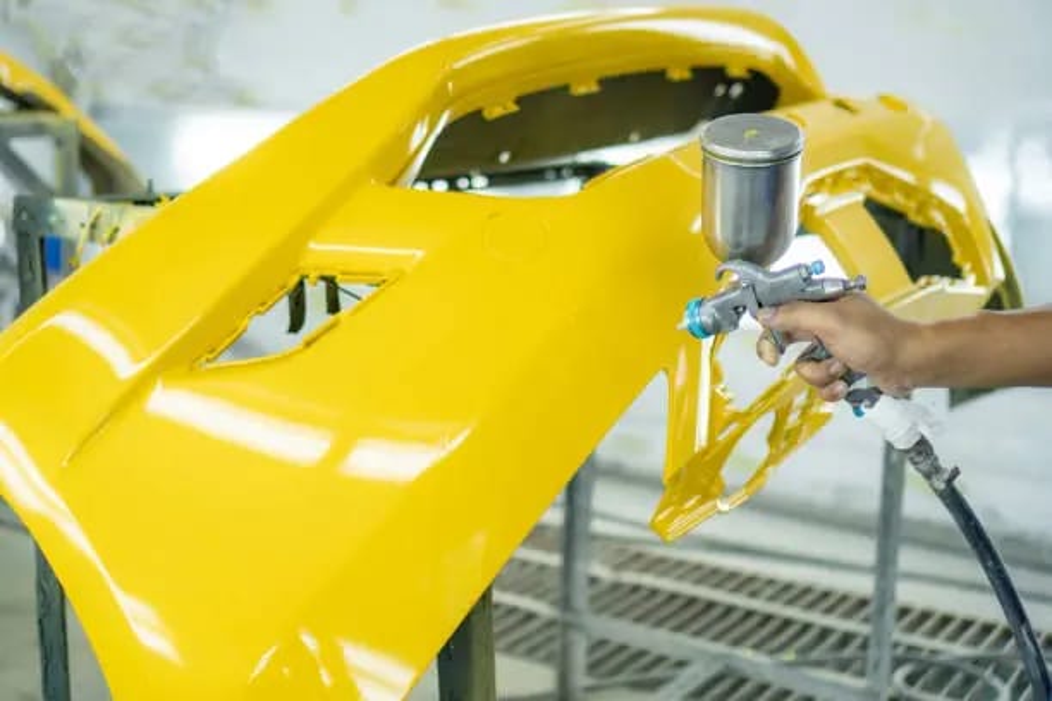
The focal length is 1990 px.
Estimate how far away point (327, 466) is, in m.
1.600
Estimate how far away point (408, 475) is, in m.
1.575
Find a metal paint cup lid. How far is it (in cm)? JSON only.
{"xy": [752, 140], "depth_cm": 156.3}
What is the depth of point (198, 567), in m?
1.572
